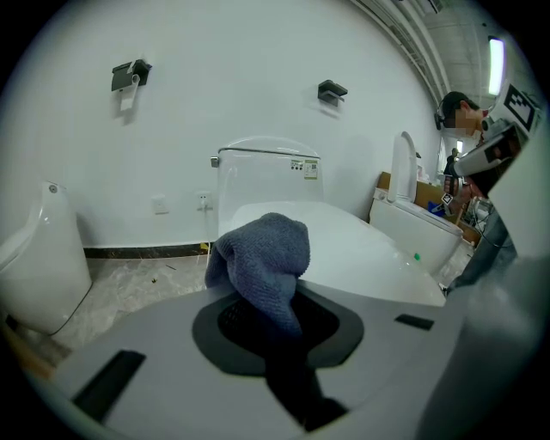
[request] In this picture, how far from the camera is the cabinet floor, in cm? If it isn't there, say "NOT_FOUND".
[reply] NOT_FOUND
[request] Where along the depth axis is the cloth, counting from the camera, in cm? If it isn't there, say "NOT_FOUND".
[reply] ~7.8 cm
